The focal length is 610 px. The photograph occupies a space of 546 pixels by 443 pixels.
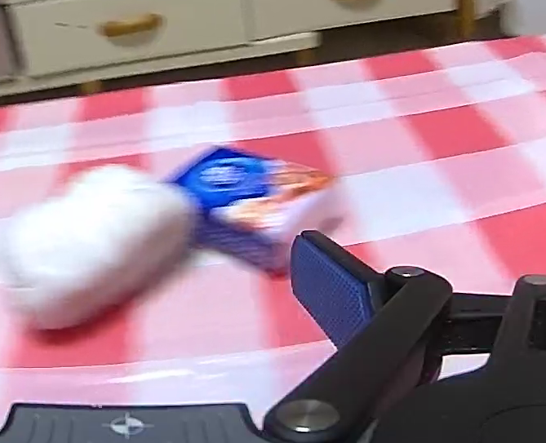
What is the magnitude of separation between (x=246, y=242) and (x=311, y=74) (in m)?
0.189

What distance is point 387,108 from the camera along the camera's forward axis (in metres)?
0.365

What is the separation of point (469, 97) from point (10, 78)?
1.100m

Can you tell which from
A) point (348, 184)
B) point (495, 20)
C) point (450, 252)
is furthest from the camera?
point (495, 20)

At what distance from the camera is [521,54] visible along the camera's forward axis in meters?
0.409

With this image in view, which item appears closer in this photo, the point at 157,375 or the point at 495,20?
the point at 157,375

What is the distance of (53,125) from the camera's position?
37.9 centimetres

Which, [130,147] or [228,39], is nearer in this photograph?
[130,147]

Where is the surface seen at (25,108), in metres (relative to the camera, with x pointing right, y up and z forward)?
(-0.176, 0.078, 0.404)

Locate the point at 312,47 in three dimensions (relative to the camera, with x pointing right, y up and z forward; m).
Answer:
(0.092, 0.367, 1.272)

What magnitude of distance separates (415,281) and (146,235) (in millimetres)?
159

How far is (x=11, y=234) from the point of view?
229 mm

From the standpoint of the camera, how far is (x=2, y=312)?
9.73 inches

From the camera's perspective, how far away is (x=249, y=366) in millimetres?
222

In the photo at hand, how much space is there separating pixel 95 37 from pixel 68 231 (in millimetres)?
1067

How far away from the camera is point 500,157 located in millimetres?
311

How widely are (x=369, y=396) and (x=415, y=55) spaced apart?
39.1 cm

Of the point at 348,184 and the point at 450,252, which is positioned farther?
the point at 348,184

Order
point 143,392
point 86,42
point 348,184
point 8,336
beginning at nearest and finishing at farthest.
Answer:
point 143,392
point 8,336
point 348,184
point 86,42

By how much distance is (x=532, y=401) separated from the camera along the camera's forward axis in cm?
6.9

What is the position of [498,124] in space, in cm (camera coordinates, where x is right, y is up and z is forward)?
(13.4, 5.0, 33.8)

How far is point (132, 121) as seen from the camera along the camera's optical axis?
378 millimetres

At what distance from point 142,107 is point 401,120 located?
0.169 m
